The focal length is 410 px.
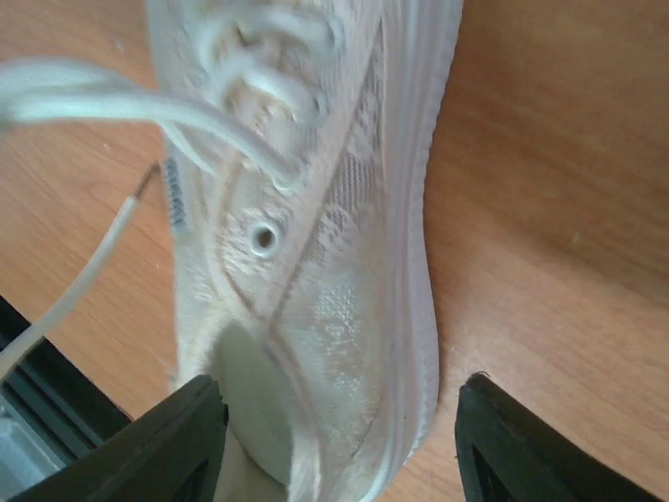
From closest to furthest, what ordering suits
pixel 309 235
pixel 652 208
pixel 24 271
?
pixel 309 235
pixel 652 208
pixel 24 271

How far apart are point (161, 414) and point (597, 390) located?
5.13 inches

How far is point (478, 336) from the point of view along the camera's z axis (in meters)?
0.144

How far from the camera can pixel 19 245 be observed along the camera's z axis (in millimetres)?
272

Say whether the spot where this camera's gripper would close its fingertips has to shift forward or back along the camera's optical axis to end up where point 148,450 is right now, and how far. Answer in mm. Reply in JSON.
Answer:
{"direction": "back", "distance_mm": 36}

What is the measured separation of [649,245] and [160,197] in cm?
19.7

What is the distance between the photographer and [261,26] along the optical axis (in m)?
0.100

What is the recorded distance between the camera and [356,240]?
0.094 m

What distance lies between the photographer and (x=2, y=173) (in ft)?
0.863

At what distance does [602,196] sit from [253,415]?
11.6cm

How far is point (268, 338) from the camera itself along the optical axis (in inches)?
3.61

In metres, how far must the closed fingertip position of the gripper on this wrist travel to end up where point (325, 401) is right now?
0.004

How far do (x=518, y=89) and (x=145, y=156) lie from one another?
16.7 cm

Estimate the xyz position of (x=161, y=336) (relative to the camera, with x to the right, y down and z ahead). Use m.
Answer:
(-0.096, 0.047, 0.224)

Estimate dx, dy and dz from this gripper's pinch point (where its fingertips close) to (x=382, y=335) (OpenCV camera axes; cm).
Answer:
(1.1, -1.3, 0.8)

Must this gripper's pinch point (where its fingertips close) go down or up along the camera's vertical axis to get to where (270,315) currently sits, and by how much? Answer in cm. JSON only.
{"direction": "up", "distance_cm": 1.9}

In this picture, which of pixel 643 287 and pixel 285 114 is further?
pixel 643 287

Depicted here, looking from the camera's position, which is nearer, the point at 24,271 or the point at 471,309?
the point at 471,309

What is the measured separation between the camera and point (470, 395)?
0.081 metres

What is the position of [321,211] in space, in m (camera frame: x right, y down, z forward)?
(-0.003, -0.009, 0.091)

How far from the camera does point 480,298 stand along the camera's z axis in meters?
0.141

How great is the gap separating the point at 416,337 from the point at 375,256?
4.2cm

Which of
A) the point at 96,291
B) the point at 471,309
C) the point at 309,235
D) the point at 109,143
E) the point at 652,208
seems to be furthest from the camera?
the point at 96,291

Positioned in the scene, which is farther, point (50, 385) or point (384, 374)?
point (50, 385)

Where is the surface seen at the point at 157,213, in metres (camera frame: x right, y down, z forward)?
(-0.089, -0.018, 0.205)

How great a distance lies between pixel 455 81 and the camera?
0.426ft
